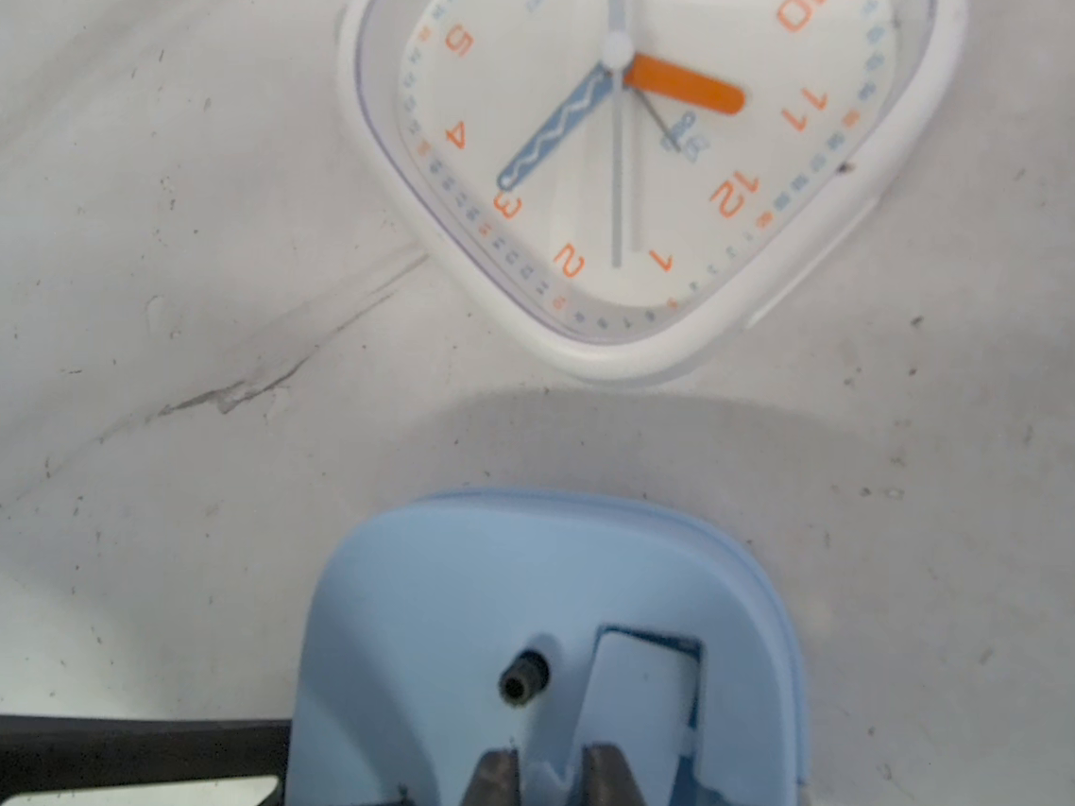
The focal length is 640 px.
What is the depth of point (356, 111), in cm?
11.5
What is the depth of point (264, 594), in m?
0.172
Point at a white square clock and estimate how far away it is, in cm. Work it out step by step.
Pixel: (647, 61)
Edges: (352, 125), (925, 125)
Apparent span = 925 − 352 = 573 px
True span ≈ 9.4 cm
Distance from the camera = focal length × true span ÷ apparent span = 640 × 9.4 ÷ 573 = 10.5 cm
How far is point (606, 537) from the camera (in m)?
0.103
